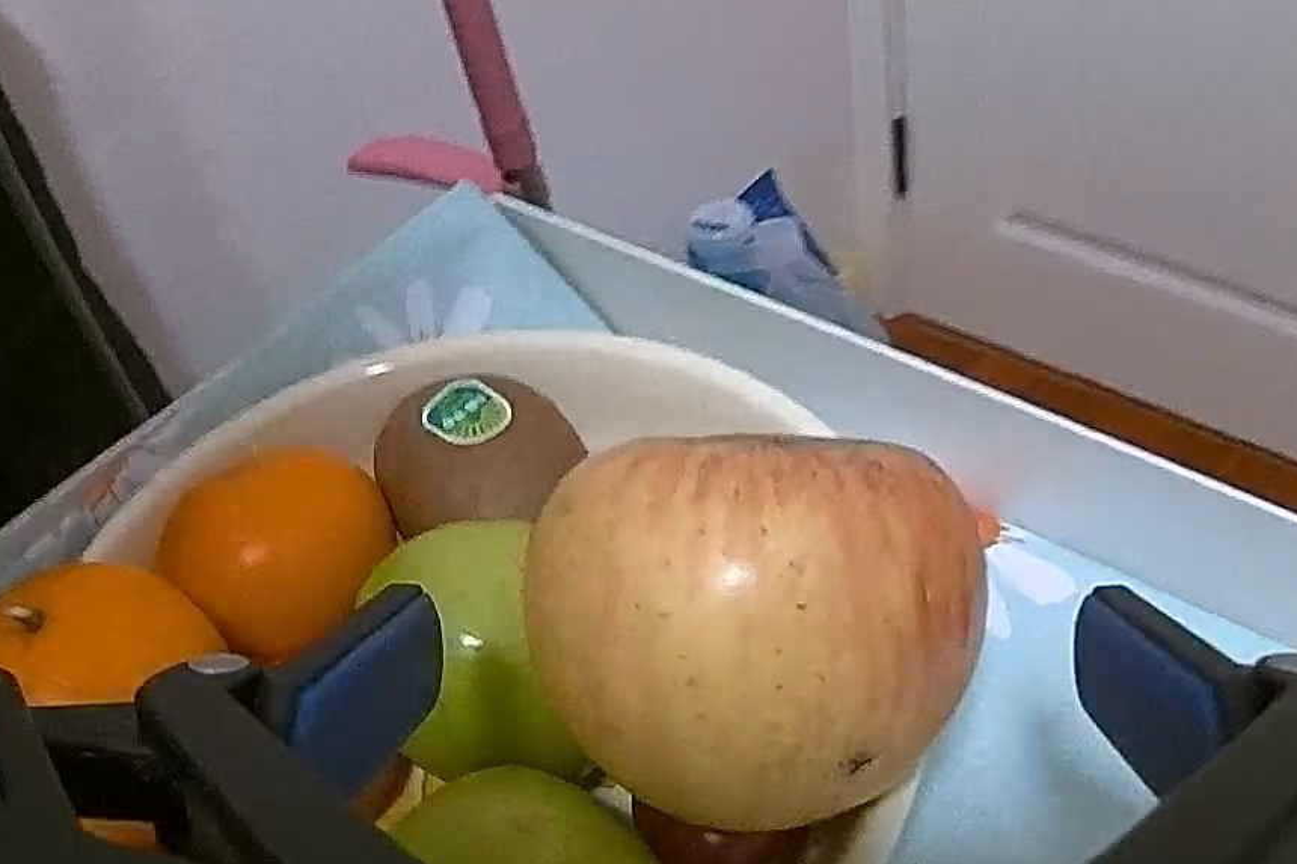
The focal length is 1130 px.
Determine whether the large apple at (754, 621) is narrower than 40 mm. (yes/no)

No

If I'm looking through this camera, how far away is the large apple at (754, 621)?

148 mm

